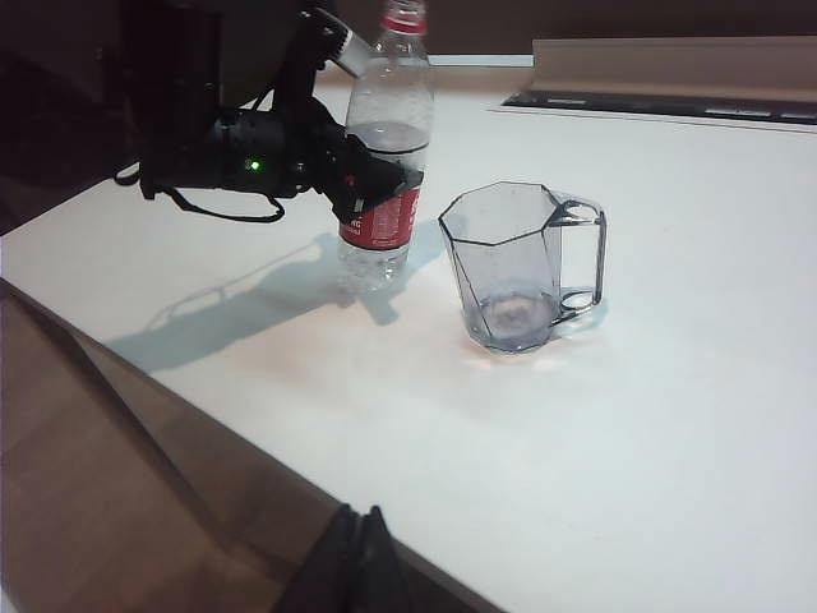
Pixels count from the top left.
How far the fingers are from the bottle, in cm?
36.6 cm.

